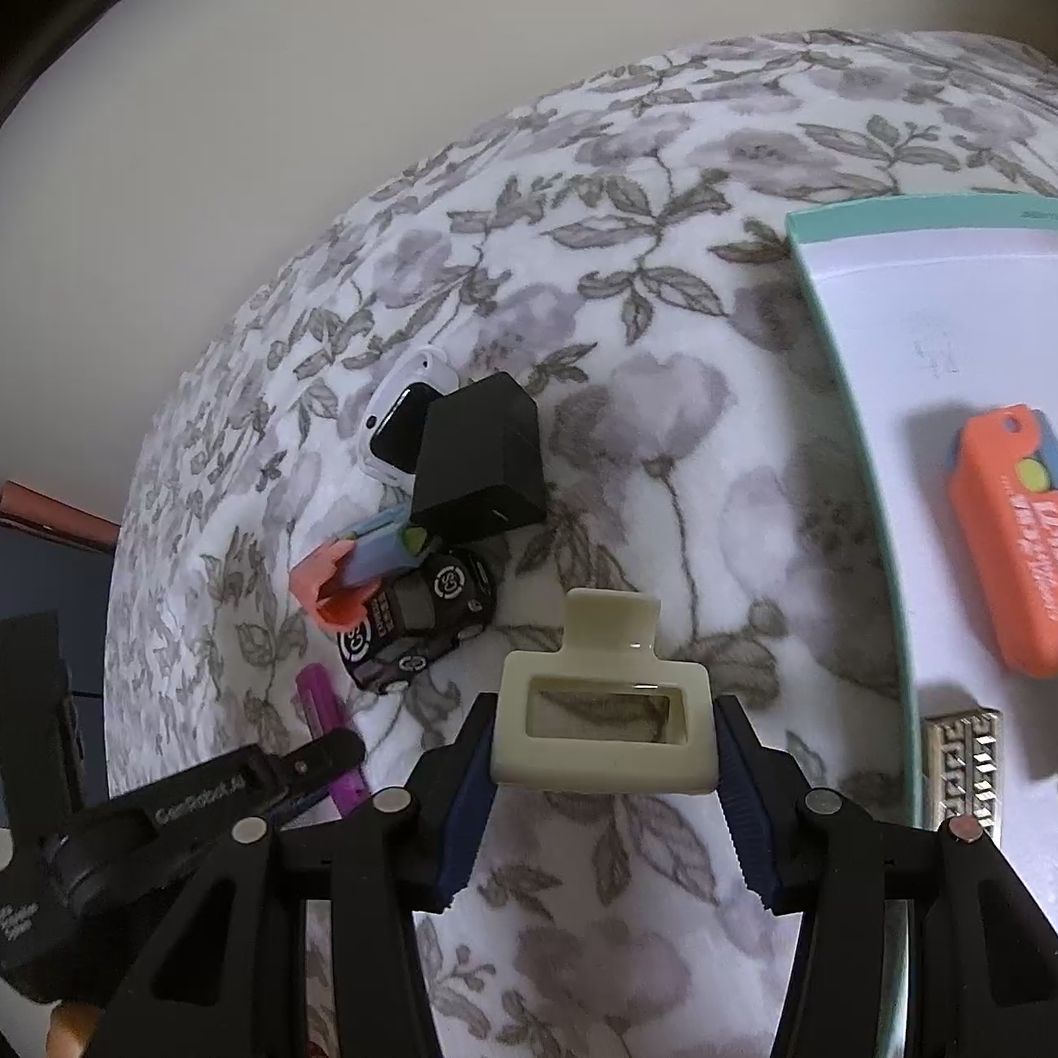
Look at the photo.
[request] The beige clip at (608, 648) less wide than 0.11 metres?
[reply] yes
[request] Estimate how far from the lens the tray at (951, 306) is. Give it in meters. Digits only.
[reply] 0.123
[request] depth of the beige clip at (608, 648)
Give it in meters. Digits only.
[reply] 0.118
